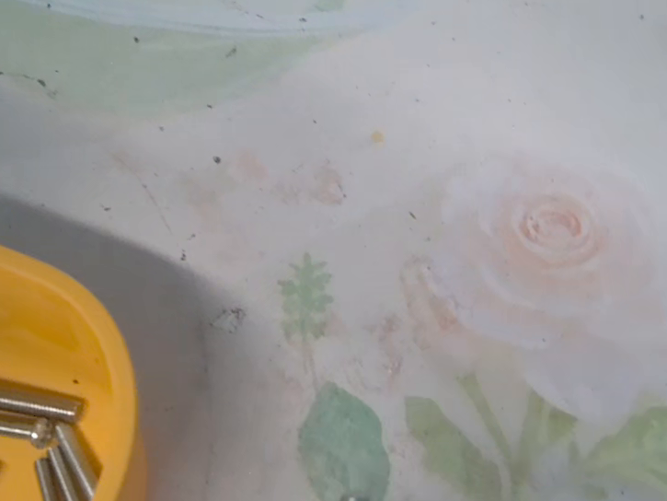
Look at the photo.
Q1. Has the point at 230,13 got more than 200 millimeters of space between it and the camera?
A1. Yes.

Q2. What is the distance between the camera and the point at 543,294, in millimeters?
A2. 257 millimeters.

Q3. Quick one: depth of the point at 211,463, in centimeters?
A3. 21.6 centimeters.

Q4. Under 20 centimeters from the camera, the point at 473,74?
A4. No.

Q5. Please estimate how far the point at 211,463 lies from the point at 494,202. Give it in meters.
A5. 0.159 meters.

